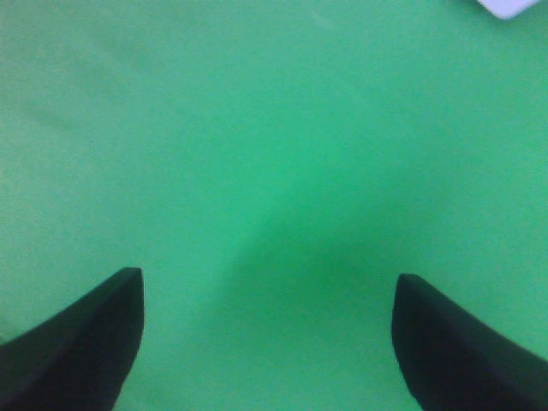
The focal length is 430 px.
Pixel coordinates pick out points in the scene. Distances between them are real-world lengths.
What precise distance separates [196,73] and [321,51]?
7.7 centimetres

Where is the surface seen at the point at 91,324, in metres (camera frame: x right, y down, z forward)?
(-0.036, 0.026, 0.085)

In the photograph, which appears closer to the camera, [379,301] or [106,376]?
[106,376]

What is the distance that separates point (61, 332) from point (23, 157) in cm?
19.7

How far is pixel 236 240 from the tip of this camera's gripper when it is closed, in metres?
0.134

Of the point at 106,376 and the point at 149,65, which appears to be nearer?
the point at 106,376

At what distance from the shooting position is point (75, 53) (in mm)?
247

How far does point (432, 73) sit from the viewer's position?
27.0 centimetres

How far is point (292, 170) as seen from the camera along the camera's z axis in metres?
0.257

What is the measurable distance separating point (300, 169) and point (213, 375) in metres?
0.130

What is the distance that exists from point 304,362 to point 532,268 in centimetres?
15.5

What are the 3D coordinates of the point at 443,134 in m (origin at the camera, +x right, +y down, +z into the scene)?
(0.105, -0.034, 0.269)

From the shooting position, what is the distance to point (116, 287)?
99mm

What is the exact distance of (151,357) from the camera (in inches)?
9.73

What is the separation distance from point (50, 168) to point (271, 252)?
0.443 ft

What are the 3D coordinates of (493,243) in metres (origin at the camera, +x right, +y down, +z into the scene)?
(0.137, 0.034, 0.270)

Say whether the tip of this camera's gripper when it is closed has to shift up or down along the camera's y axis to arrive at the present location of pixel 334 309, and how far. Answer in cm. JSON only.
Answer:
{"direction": "down", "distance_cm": 4.1}

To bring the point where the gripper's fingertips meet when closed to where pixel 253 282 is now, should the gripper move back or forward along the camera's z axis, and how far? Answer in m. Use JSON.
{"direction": "forward", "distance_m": 0.133}

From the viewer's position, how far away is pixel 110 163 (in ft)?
0.808

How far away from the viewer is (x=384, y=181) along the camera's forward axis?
264mm

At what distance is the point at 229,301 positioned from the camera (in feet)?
0.825

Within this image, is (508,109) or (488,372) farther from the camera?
(508,109)

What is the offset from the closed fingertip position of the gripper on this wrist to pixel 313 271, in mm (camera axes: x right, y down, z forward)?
(23, 17, 136)

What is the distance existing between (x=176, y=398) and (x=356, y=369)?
106 mm

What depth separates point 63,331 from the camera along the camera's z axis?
8.1 cm
